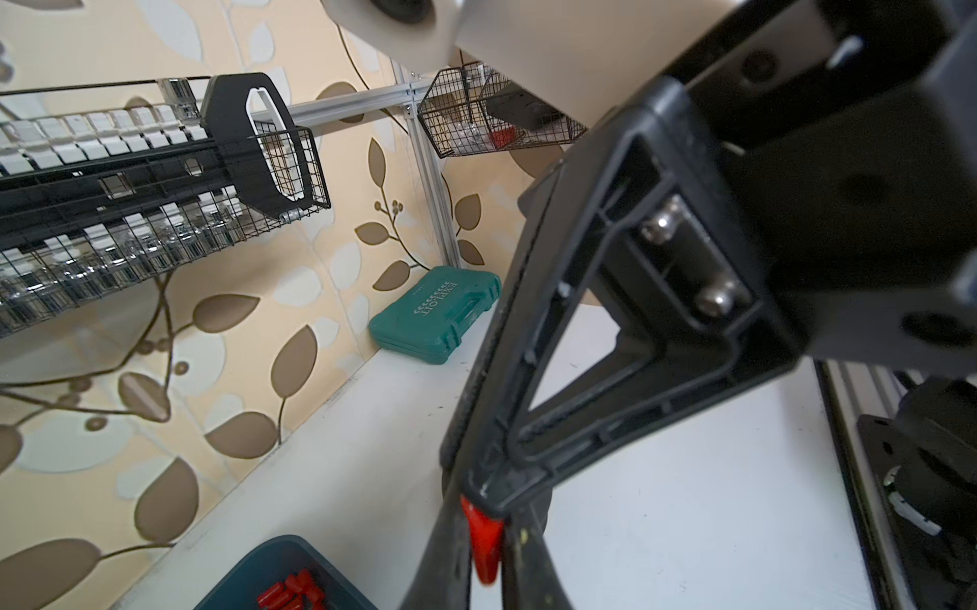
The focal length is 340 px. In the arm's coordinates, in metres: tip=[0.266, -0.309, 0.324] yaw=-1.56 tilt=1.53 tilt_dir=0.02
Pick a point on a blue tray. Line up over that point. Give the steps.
Blue tray: pixel (283, 555)
Going straight down, the gripper lands at: (488, 495)
Error right in the image ≈ -0.273 m
Error up in the image ≈ 0.134 m (measured in the arm's xy plane; from this camera angle, the point appears below the landing spot)
Image right, in the arm's axes = (cos(yaw), sin(yaw)) = (cos(-1.56), sin(-1.56)) = (0.011, -1.000)
Image up, in the arm's axes = (-sin(yaw), cos(yaw)) = (1.000, 0.011)
Move = error right × image right + error up × image up = -0.273 × (0.011, -1.000) + 0.134 × (1.000, 0.011) = (0.131, 0.274) m
Target = tip + move = (0.266, -0.309) + (0.131, 0.274) = (0.397, -0.035) m
Length of the move = √(0.131² + 0.274²) = 0.304 m
Already lined up (within 0.02 m)? 0.304 ≥ 0.02, so no
